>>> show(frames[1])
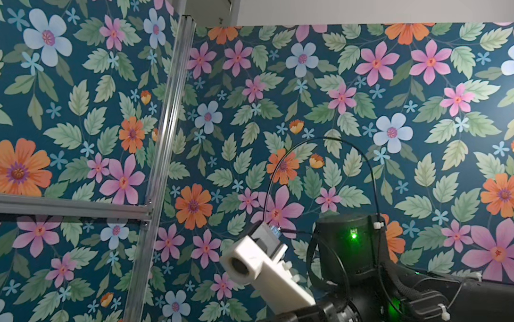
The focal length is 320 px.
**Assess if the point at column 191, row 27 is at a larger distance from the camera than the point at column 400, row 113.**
Yes.

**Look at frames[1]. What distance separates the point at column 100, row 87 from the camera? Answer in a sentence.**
In camera coordinates, the point at column 100, row 87 has a depth of 77.8 centimeters.

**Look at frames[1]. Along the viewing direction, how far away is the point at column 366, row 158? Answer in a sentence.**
Measured from the camera, the point at column 366, row 158 is 75.1 centimeters away.

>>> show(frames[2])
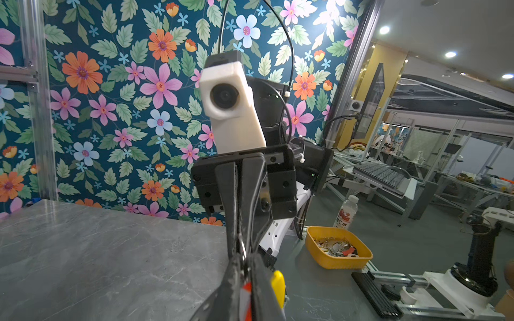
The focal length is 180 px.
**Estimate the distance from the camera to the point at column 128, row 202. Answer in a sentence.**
The point at column 128, row 202 has a depth from the camera of 75.1 centimeters.

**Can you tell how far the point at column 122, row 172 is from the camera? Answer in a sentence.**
The point at column 122, row 172 has a depth from the camera of 71.3 centimeters.

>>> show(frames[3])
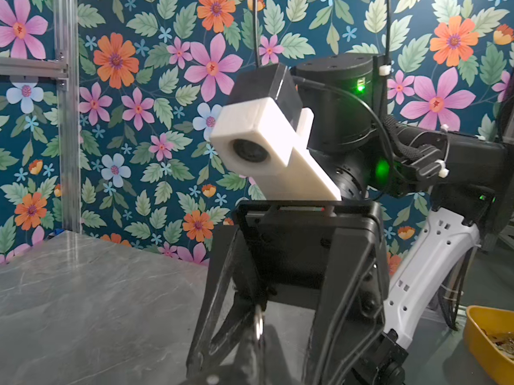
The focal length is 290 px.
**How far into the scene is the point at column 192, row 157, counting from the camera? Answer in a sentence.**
The point at column 192, row 157 lies at roughly 75.9 centimeters from the camera.

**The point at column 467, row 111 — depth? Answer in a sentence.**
The camera is separated from the point at column 467, row 111 by 61.1 centimeters.

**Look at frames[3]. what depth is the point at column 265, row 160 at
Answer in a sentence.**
The camera's distance to the point at column 265, row 160 comes out to 15.3 centimeters.

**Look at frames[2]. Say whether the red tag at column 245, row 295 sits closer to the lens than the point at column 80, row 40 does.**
Yes.

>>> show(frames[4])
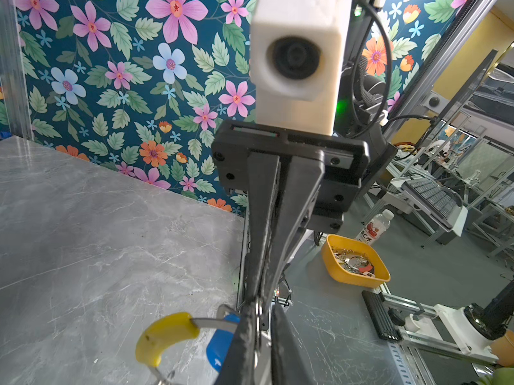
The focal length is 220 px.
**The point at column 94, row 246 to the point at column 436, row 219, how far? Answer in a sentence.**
The point at column 94, row 246 and the point at column 436, row 219 sit about 82.6 centimeters from each other.

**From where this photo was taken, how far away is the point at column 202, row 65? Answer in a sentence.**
The camera sees the point at column 202, row 65 at a depth of 59.6 centimeters.

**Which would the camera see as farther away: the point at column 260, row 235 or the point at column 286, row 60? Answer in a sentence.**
Between the point at column 260, row 235 and the point at column 286, row 60, the object deeper in the scene is the point at column 260, row 235.

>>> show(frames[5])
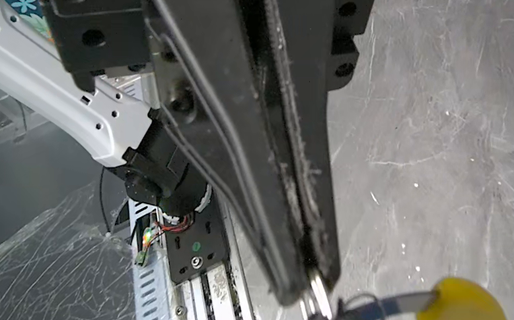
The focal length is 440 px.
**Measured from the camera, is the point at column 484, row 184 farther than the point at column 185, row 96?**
Yes.

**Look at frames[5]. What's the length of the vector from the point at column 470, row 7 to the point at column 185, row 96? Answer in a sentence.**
The straight-line distance between the point at column 470, row 7 and the point at column 185, row 96 is 61.5 centimeters.

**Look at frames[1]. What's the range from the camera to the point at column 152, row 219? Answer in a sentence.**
The point at column 152, row 219 appears at a camera distance of 93.4 centimeters.

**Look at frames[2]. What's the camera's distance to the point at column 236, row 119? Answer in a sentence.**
The camera is separated from the point at column 236, row 119 by 17.2 centimeters.

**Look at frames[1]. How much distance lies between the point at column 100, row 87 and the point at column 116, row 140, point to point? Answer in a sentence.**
From the point at column 100, row 87 to the point at column 116, row 140 it is 12.3 centimeters.

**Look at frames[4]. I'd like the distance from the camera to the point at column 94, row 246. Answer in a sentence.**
The camera is separated from the point at column 94, row 246 by 49.8 centimeters.

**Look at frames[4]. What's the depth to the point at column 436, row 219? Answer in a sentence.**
The point at column 436, row 219 has a depth from the camera of 53.0 centimeters.

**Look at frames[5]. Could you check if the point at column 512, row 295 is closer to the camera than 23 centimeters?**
No.

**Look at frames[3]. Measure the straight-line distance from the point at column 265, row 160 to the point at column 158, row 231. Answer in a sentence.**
The distance of the point at column 265, row 160 from the point at column 158, row 231 is about 75.3 centimeters.

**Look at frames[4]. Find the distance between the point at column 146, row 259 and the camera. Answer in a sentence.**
Judging by eye, the point at column 146, row 259 is 52.2 centimeters from the camera.

